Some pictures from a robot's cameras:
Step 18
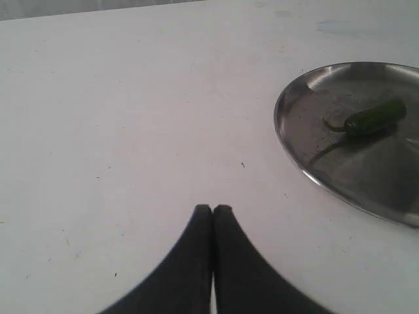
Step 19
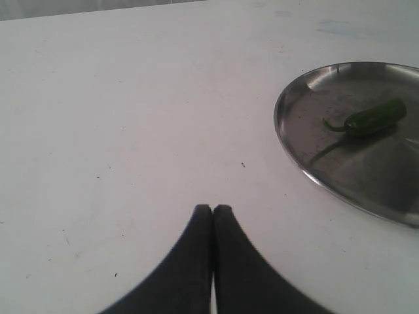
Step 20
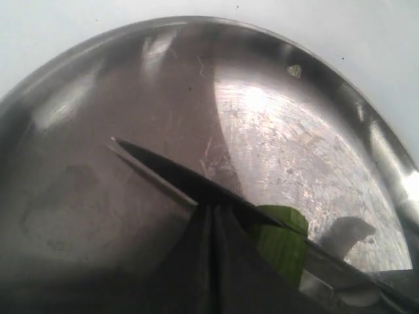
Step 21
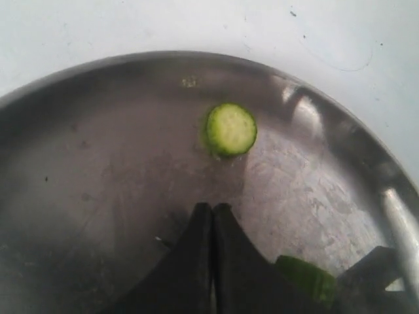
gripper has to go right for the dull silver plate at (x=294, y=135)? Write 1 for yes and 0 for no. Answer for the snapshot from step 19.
1
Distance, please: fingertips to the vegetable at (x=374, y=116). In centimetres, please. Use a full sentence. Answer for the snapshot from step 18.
The gap between the jaw tips and the vegetable at (x=374, y=116) is about 27.3 cm.
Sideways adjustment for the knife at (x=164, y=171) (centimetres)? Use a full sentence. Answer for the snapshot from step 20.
The lateral shift required before the jaws line up with the knife at (x=164, y=171) is 2.0 cm to the left.
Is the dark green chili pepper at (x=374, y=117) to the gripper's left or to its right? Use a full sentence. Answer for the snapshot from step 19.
Compared with the jaws, the dark green chili pepper at (x=374, y=117) is off to the right.
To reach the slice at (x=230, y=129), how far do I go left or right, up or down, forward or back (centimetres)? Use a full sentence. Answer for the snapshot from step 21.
Relative to the gripper's fingertips, the slice at (x=230, y=129) is positioned 0.8 cm to the right, 2.8 cm up and 3.4 cm forward.
